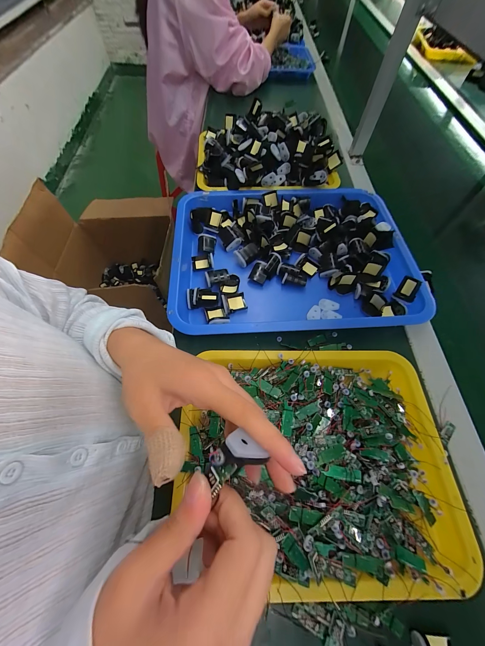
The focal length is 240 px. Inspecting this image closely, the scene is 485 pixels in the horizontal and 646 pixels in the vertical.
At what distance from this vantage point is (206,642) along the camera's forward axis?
8.9 centimetres

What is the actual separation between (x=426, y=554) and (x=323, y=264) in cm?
41.8

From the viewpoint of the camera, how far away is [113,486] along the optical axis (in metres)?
0.203

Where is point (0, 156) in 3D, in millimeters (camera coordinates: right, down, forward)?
(-1403, -964, 1383)

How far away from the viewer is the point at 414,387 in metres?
0.343

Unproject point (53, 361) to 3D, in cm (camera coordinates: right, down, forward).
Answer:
(-15.1, 3.1, 19.1)

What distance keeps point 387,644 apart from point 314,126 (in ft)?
2.798

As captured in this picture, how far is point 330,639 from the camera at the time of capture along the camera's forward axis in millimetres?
239

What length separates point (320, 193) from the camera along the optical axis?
0.530 meters

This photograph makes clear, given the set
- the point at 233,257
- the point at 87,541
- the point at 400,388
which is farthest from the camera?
the point at 233,257

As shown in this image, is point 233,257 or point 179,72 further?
point 179,72

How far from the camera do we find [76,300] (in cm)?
28.7

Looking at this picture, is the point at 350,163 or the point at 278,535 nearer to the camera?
the point at 278,535

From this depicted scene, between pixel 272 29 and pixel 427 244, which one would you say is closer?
pixel 272 29

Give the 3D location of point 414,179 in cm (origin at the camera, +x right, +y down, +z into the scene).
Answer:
(71.6, -60.0, 99.4)

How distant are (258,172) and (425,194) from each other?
91.6 cm

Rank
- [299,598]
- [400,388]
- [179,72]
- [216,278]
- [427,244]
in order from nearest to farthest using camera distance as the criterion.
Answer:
[299,598], [400,388], [216,278], [179,72], [427,244]

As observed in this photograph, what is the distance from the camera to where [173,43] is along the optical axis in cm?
79.0

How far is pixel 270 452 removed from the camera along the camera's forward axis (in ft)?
0.432

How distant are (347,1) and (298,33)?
1.034 m

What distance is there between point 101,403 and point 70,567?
0.104 m

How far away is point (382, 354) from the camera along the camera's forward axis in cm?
35.6

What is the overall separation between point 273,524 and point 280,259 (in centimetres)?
38.2
